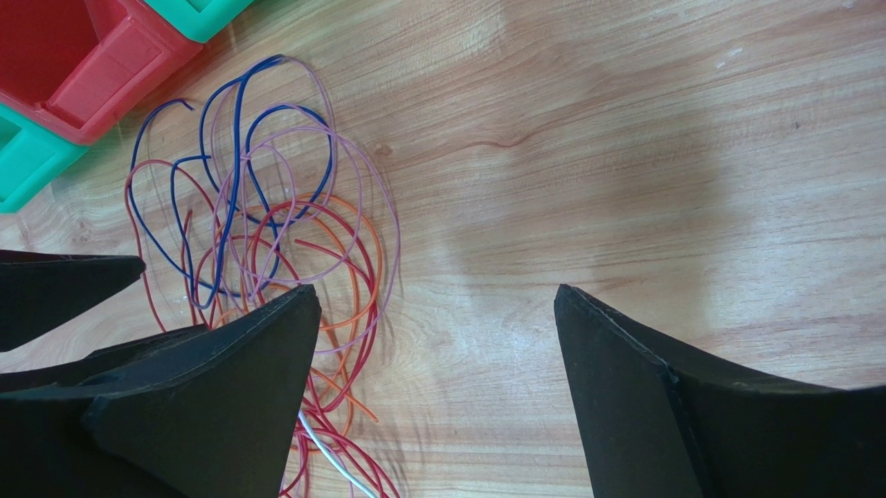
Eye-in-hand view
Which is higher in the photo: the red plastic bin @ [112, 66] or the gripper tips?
The red plastic bin @ [112, 66]
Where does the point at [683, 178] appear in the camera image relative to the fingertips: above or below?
Above
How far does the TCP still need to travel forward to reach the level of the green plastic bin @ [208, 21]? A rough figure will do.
12 cm
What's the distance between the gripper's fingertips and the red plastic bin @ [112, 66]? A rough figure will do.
21 cm
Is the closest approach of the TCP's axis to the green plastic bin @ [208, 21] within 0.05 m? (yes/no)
No
